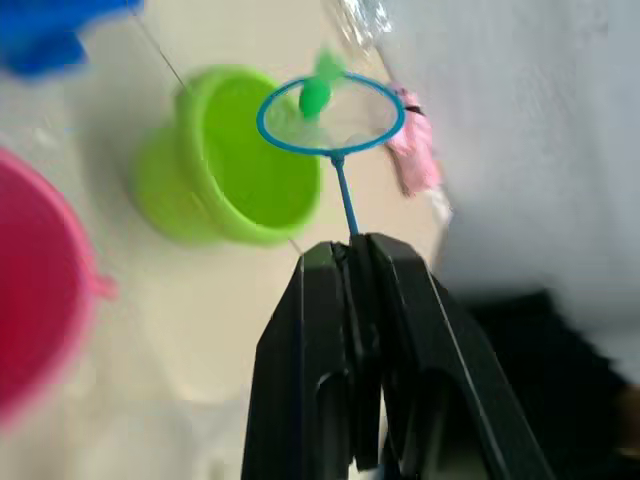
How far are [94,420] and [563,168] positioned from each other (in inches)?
30.55

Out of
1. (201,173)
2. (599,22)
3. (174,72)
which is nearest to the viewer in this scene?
(201,173)

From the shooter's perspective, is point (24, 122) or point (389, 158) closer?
point (24, 122)

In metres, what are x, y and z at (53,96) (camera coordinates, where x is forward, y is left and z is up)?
(0.244, 0.167, 0.089)

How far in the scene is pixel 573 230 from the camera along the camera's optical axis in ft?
2.543

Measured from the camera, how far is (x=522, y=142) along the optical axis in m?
0.695

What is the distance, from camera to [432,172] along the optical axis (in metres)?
0.667

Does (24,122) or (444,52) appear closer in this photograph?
(24,122)

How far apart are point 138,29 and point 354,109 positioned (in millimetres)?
220

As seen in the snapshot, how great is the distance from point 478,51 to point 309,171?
51.1cm

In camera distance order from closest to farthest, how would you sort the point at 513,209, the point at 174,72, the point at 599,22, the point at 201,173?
the point at 201,173, the point at 174,72, the point at 599,22, the point at 513,209

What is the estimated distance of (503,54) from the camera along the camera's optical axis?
615 mm

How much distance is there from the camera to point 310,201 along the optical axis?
10.38 inches

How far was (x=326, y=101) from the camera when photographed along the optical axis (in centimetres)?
20.9

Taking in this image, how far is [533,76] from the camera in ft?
2.027

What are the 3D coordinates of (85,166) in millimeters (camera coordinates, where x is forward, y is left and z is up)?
(250, 150, 46)

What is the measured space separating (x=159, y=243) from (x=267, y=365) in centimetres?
23.7

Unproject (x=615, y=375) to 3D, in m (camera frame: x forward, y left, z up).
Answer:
(0.817, -0.626, -0.291)

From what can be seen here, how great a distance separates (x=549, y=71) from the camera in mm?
604

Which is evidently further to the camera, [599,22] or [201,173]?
[599,22]

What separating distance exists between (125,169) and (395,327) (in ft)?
0.854

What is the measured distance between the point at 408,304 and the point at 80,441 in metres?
0.238

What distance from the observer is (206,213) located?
0.771ft
